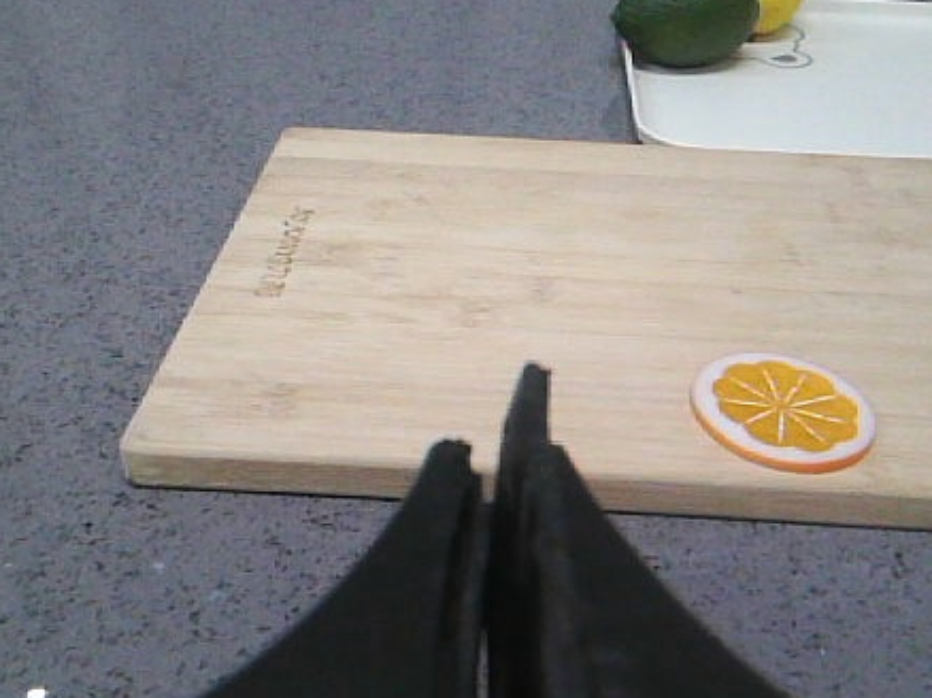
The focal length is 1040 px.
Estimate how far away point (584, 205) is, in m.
0.46
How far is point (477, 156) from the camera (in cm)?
50.0
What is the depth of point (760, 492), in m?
0.32
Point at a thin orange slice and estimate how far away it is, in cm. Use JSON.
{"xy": [784, 411], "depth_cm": 33.9}
